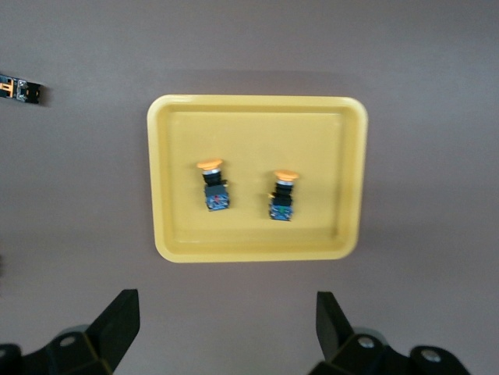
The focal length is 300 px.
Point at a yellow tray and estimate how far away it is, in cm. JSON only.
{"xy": [310, 136], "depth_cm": 49.0}
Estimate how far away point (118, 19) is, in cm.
43.5
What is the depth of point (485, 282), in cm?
56.7
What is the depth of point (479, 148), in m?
0.51
